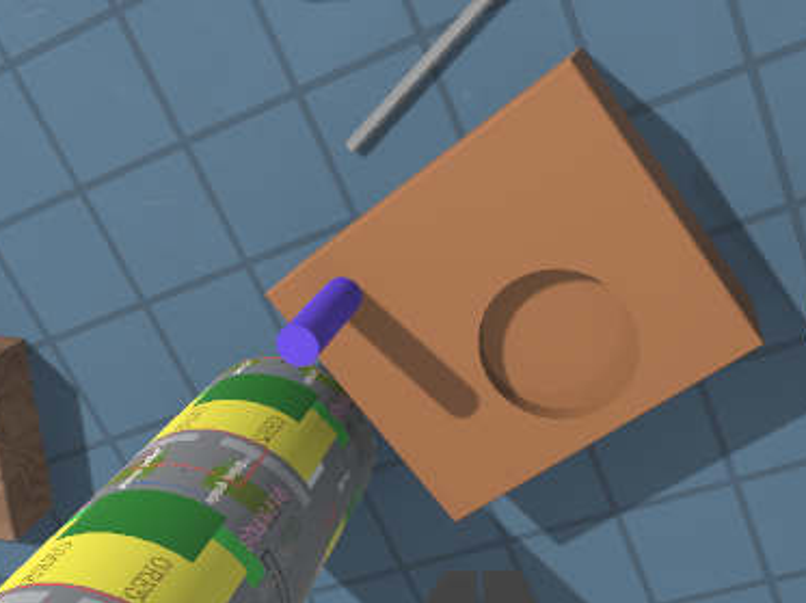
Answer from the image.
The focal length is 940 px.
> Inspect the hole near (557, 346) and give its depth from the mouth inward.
0.6 centimetres.
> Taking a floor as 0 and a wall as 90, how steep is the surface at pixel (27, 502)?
90°.
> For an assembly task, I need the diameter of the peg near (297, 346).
0.9 centimetres.
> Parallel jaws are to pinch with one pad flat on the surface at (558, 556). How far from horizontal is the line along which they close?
90°.
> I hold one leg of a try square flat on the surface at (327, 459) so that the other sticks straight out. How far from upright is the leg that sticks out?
90°.
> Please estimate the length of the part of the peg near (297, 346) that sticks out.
3.2 centimetres.
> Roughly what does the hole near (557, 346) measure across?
3.8 centimetres.
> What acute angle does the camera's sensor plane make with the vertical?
66°.
